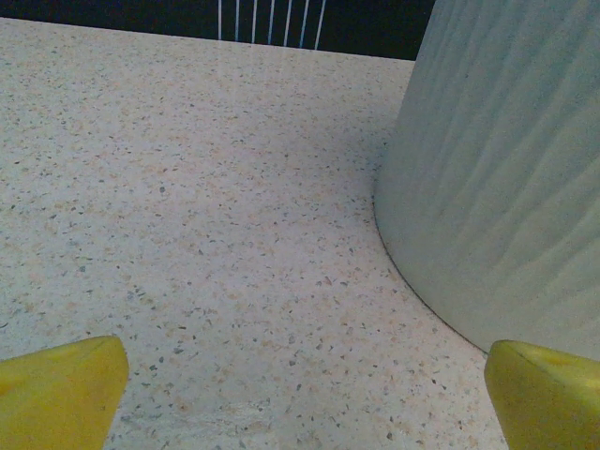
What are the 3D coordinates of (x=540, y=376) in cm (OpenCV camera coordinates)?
(4.9, 3.1, 7.3)

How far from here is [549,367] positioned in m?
0.074

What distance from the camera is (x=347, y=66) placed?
16.01 inches

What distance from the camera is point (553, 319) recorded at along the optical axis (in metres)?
0.152

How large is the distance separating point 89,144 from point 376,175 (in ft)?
0.680

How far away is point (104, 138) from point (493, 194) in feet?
0.820

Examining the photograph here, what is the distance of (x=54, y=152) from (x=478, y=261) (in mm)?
265

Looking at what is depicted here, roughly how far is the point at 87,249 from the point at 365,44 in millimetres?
382

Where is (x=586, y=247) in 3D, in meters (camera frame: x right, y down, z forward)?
(0.103, 0.008, 0.130)

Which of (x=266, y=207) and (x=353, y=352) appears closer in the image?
(x=353, y=352)

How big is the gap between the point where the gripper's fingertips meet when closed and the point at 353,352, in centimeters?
9.5

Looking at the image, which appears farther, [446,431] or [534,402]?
[446,431]

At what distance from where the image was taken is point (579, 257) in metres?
0.132

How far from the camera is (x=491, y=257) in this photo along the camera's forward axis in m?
0.162

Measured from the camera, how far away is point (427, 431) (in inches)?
6.29

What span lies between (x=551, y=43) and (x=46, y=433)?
0.550 feet

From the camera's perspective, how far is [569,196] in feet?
0.419

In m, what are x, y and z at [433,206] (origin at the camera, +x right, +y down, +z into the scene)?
(0.066, -0.009, 0.181)

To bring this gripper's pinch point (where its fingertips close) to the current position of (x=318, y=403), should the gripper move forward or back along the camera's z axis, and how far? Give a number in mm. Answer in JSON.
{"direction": "forward", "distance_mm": 68}

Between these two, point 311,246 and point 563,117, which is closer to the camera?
point 563,117

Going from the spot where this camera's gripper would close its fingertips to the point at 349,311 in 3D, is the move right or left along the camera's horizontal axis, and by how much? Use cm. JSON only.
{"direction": "right", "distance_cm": 2.5}

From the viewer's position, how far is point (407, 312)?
0.658ft

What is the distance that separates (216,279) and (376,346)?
0.090 m

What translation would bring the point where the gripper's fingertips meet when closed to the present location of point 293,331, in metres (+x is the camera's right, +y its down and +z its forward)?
(-0.004, 0.019, 0.089)

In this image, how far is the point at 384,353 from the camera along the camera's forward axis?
0.597 ft

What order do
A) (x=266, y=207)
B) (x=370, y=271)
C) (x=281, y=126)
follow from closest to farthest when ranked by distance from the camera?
(x=370, y=271) → (x=266, y=207) → (x=281, y=126)

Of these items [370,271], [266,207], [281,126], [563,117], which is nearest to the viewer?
[563,117]
